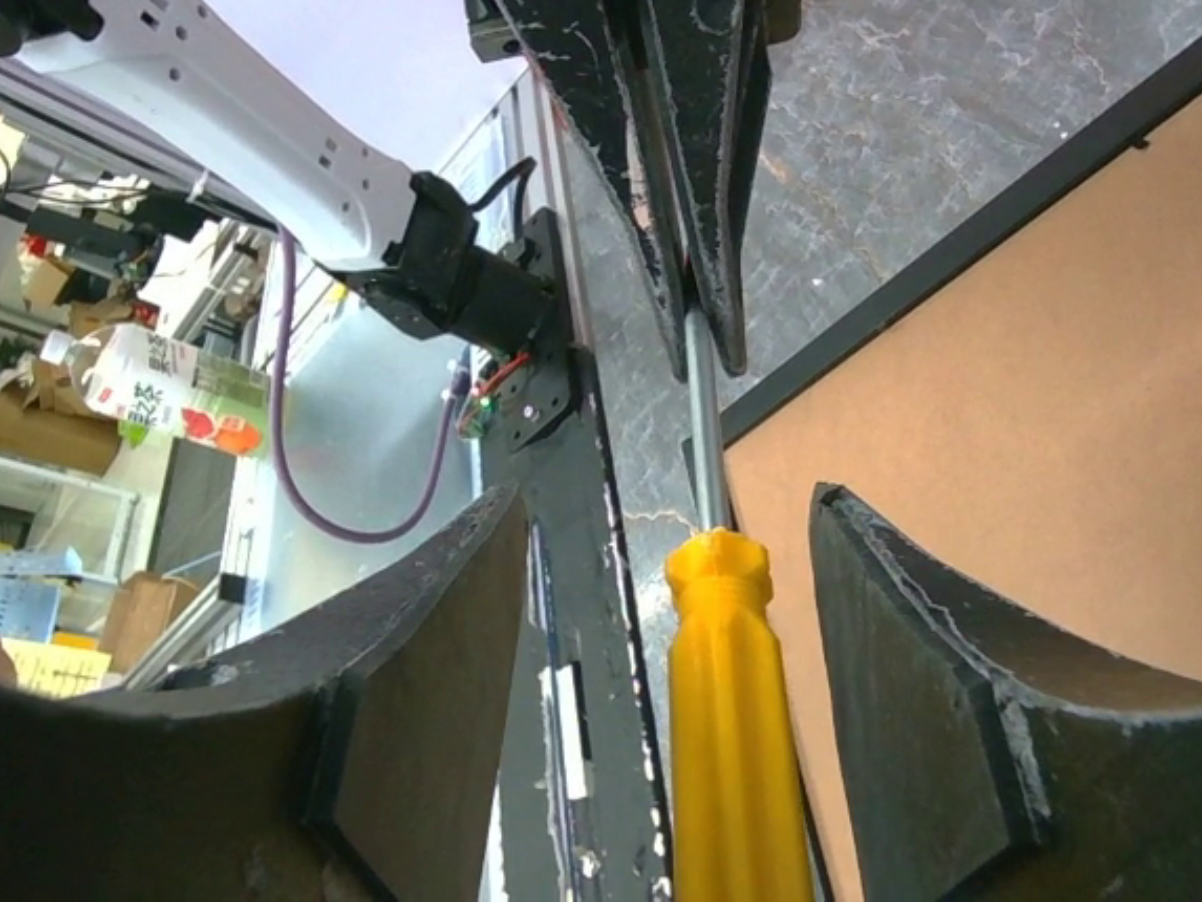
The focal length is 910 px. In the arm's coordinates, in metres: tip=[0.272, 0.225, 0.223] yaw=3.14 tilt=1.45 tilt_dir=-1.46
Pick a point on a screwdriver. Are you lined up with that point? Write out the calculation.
Screwdriver: at (739, 808)
Where the gripper would land if it went straight down: (700, 517)
Gap right in the picture ≈ 0.021 m
Gap up in the picture ≈ -0.049 m
Picture right, in the arm's axes = (cos(yaw), sin(yaw)) = (cos(3.14), sin(3.14)) = (-1.000, 0.002)
Picture up, in the arm's axes = (-sin(yaw), cos(yaw)) = (-0.002, -1.000)
Move = gap right * picture right + gap up * picture up = 0.021 * (-1.000, 0.002) + (-0.049) * (-0.002, -1.000) = (-0.021, 0.049) m
Goal = tip + move = (0.272, 0.225) + (-0.021, 0.049) = (0.251, 0.274) m
Length of the move = sqrt((-0.021)^2 + 0.049^2) = 0.053 m
Lined up (within 0.02 m)? 0.053 >= 0.02, so no
